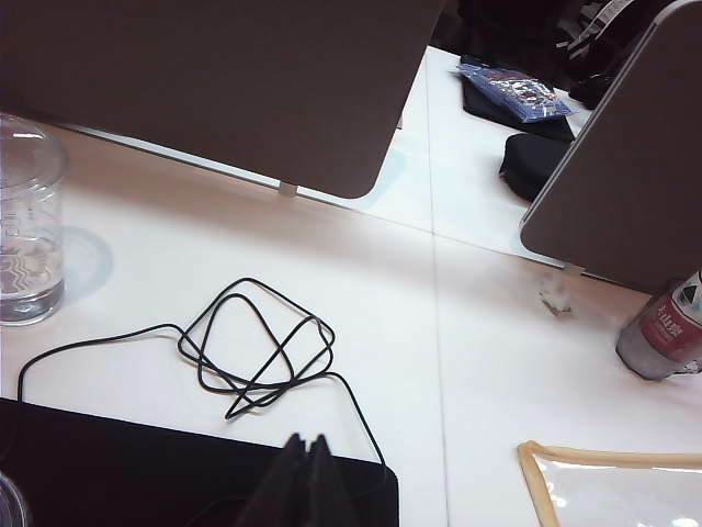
farther from lens, the spot at pixel (519,371) or the spot at pixel (108,486): spot at pixel (519,371)
the spot at pixel (301,65)/the spot at pixel (43,352) closer to camera: spot at pixel (43,352)
the spot at pixel (271,432) camera range (cm): 41
Distance (the spot at pixel (43,352), the spot at pixel (519,371)) (cm): 44
range to the spot at pixel (644,205) (cm): 59
the spot at pixel (684,179) distance to camera (cm): 56
the spot at pixel (271,432) to the spot at pixel (108,486) dist (cm): 12
